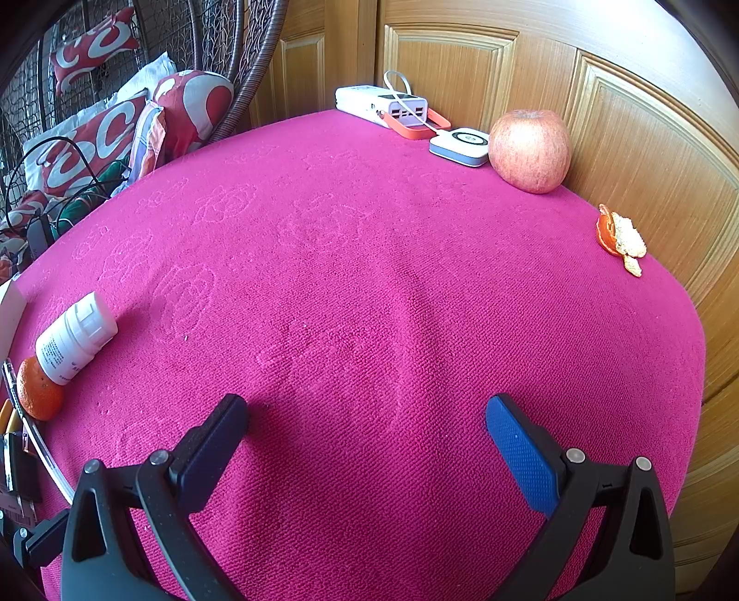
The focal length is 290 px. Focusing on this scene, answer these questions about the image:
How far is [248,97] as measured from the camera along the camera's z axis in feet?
1.008

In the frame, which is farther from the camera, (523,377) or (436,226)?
(436,226)

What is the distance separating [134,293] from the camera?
149 millimetres

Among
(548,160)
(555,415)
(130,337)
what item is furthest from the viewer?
(548,160)

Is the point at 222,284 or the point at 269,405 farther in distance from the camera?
the point at 222,284

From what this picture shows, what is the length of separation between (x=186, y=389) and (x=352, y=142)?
0.288 metres

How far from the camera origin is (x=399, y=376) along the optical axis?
0.120 m

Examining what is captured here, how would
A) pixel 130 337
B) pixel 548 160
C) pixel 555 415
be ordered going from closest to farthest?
pixel 555 415 < pixel 130 337 < pixel 548 160

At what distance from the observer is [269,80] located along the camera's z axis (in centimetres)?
56.2

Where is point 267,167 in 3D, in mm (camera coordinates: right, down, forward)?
(-98, -144, 244)

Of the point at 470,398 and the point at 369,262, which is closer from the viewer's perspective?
the point at 470,398

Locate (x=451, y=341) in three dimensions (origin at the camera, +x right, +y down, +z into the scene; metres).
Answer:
(0.040, 0.014, 0.129)

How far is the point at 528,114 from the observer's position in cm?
17.7

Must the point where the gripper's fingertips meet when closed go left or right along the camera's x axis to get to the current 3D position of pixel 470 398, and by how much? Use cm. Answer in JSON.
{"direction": "right", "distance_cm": 4.4}

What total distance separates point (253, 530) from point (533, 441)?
105 mm

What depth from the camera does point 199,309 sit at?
0.465ft

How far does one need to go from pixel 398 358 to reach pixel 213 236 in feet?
0.512

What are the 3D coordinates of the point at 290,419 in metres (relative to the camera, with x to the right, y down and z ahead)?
(-0.031, 0.044, 0.108)

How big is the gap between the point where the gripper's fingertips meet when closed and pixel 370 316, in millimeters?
35

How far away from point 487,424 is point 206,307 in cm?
15.3

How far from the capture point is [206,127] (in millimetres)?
294

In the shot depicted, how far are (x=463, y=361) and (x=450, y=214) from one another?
0.115 m

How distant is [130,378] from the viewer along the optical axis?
0.113m

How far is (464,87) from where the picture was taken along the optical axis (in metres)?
0.273

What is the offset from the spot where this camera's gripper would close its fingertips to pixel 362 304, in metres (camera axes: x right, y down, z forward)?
(-0.003, -0.040, 0.013)

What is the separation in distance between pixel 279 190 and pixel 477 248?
161mm

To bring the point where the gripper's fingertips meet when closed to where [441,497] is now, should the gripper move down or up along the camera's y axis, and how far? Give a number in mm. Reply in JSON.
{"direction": "down", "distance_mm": 34}
